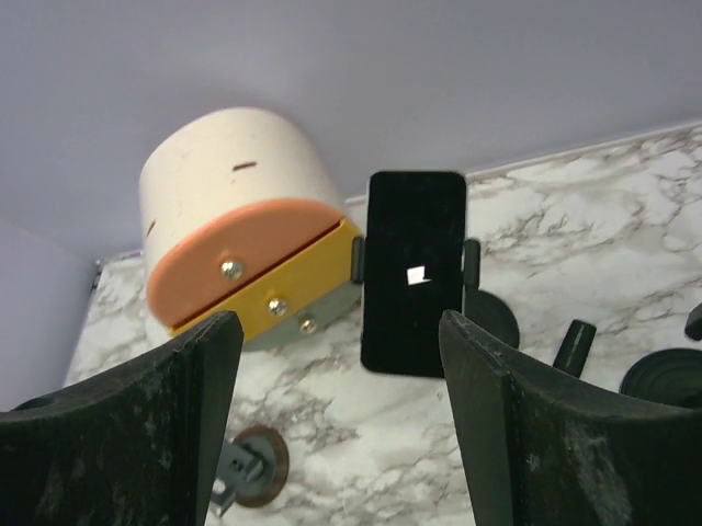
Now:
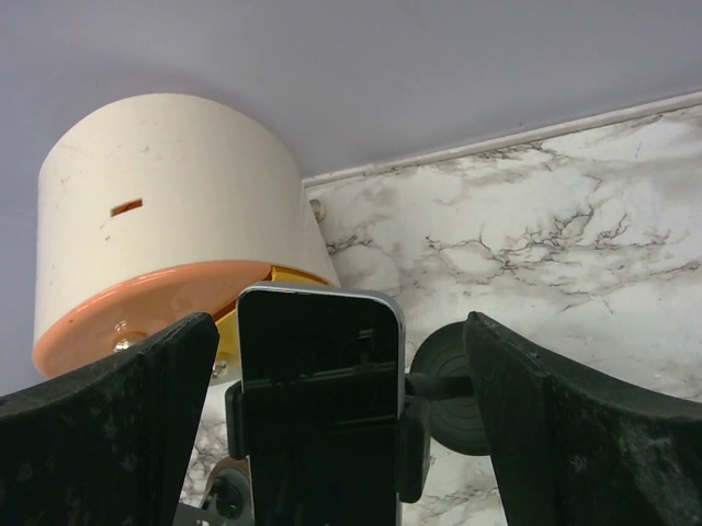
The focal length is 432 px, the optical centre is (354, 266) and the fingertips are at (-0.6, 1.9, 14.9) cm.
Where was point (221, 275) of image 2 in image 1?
[312, 212]
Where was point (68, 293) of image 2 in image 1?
[196, 218]
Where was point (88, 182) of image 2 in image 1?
[209, 153]
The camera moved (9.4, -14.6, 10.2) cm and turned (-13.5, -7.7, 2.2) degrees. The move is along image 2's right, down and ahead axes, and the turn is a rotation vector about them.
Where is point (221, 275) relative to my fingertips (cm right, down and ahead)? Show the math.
In image 1: (312, 212)
Lens distortion: small
Corrected for the turn = (312, 212) rotated by (13.5, 7.7, -2.2) degrees = (365, 104)
Disparity in y = 104 − 275 = -171 px
Pixels from centre = 104 − 266 = -162 px
Depth = (focal length × move down − pixels from centre × move ahead) ÷ disparity = (432 × (-14.6) − (-162) × 10.2) ÷ (-171) = (-6307.2 − (-1652.4)) ÷ (-171) = -4654.8 ÷ (-171) = 27.2 cm
Right of the camera = (x − centre x) × depth ÷ focal length = (221 − 354) × 27.2 ÷ 432 = -8.4 cm
Down from the camera = (y − centre y) × depth ÷ focal length = (275 − 266) × 27.2 ÷ 432 = 0.6 cm
From the fingertips = (right, down, depth) − fingertips = (-8.4, 0.6, 27.2) − (-0.6, 1.9, 14.9) = (-7.8, -1.3, 12.3) cm
Between the fingers? no
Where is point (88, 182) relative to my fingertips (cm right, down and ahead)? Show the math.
In image 1: (209, 153)
Lens distortion: small
Corrected for the turn = (209, 153) rotated by (13.5, 7.7, -2.2) degrees = (255, 47)
Disparity in x = 255 − 88 = 167 px
Pixels from centre = 255 − 354 = -99 px
Depth = (focal length × move right − pixels from centre × move ahead) ÷ disparity = (432 × 9.4 − (-99) × 10.2) ÷ 167 = (4060.8 − (-1009.8)) ÷ 167 = 5070.6 ÷ 167 = 30.4 cm
Right of the camera ≈ -19.0 cm
Down from the camera ≈ -6.0 cm
From the fingertips = (right, down, depth) − fingertips = (-19.0, -6.0, 30.4) − (-0.6, 1.9, 14.9) = (-18.4, -7.9, 15.5) cm
Between the fingers? no
